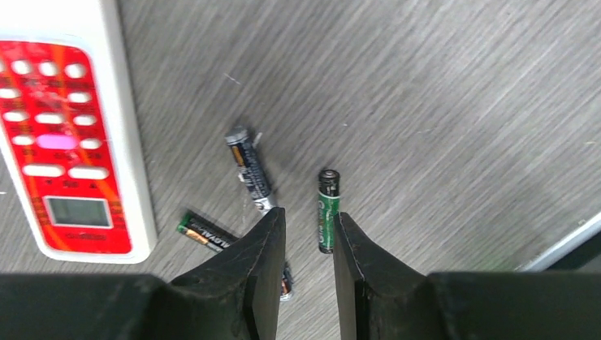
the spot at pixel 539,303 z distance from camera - 32 millimeters
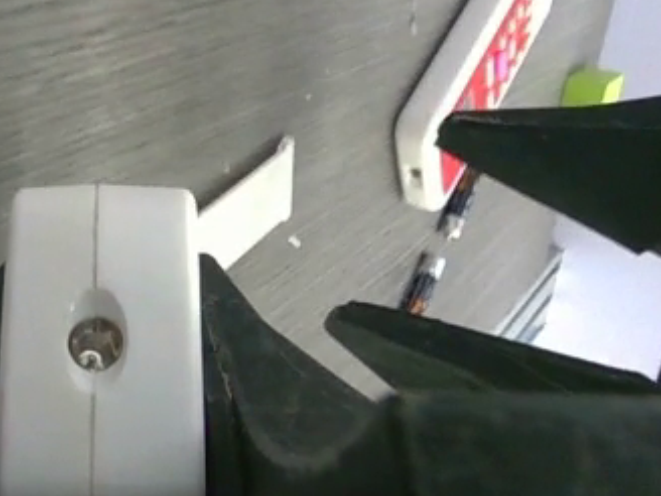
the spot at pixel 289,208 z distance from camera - 278 millimeters
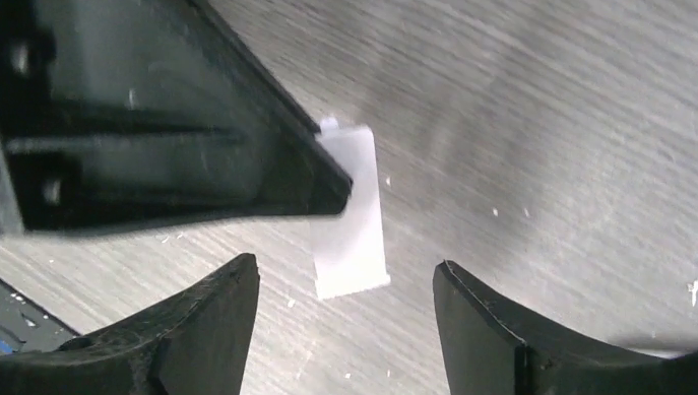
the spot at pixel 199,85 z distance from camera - 102 millimeters
